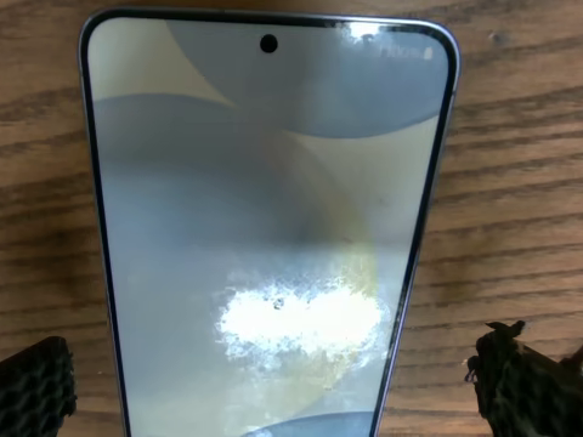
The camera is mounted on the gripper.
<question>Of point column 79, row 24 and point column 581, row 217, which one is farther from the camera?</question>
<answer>point column 581, row 217</answer>
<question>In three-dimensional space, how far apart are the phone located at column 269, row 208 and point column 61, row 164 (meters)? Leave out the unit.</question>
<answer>0.051</answer>
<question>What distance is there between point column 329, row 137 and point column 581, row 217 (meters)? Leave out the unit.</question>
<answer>0.070</answer>
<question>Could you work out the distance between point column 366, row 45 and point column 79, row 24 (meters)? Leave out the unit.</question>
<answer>0.059</answer>
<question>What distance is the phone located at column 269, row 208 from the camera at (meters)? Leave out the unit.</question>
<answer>0.089</answer>
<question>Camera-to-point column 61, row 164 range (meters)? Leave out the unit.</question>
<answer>0.090</answer>
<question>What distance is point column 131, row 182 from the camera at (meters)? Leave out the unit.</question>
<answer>0.085</answer>
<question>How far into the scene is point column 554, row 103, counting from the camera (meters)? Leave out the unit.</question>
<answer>0.093</answer>
